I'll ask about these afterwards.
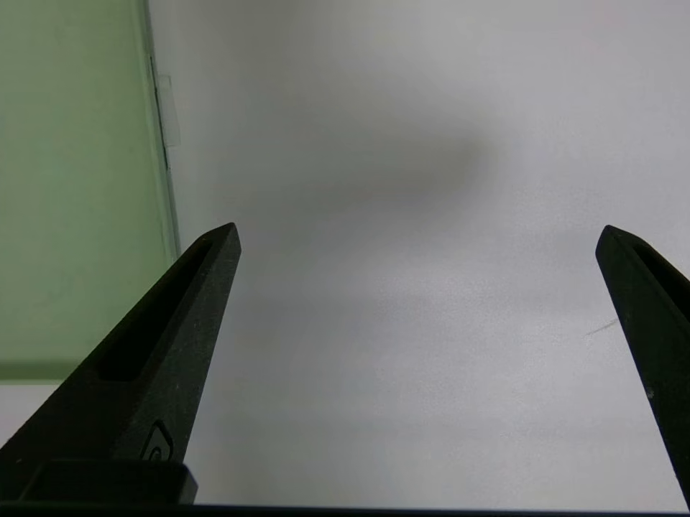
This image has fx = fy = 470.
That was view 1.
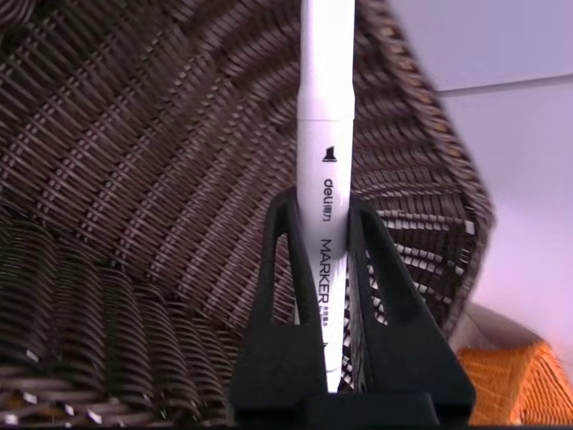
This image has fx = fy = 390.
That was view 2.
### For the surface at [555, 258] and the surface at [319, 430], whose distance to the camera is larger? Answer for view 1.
surface at [319, 430]

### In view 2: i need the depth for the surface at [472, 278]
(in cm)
24.6

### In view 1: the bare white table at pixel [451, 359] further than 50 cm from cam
Nope.

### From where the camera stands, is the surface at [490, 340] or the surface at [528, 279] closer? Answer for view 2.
surface at [528, 279]

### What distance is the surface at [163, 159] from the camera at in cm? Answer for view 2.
21.3

